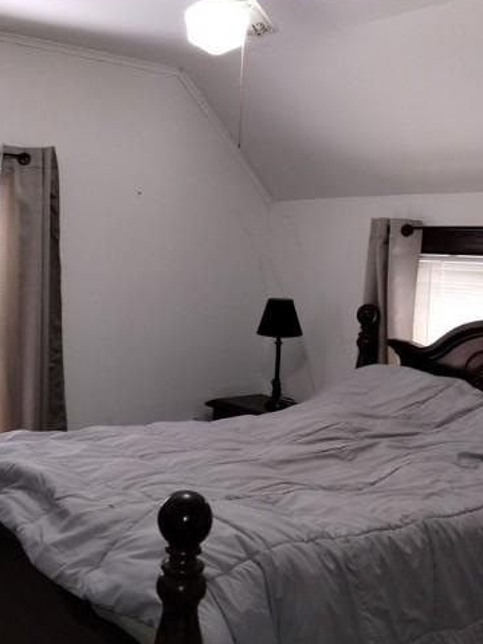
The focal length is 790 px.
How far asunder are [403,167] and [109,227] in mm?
1497

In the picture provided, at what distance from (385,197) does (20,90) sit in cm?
187

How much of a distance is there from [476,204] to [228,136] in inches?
59.7

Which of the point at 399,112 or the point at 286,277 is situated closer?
the point at 399,112

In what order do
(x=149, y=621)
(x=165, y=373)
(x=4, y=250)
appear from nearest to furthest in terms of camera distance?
(x=149, y=621) < (x=4, y=250) < (x=165, y=373)

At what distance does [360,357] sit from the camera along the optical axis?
396cm

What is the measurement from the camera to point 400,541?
205 centimetres

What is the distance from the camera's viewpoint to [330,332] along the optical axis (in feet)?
14.4

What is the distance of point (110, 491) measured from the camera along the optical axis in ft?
7.29

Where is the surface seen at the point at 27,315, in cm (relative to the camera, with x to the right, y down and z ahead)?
(-100, -3, 368)

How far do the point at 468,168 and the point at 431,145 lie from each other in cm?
19

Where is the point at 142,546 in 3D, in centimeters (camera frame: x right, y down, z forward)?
(-22, 50, 179)

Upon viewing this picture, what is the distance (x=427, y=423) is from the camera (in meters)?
3.19

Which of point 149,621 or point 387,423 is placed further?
point 387,423

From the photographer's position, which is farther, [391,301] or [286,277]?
[286,277]

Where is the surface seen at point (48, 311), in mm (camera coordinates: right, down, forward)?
(-927, -49, 3787)

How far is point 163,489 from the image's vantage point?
7.47 ft

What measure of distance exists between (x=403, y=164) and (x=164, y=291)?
1.42 m

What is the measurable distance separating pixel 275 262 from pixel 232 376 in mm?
719

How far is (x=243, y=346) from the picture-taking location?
185 inches

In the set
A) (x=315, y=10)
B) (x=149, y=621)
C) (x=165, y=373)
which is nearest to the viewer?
(x=149, y=621)

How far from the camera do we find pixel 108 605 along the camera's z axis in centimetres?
169

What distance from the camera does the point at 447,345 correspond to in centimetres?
358
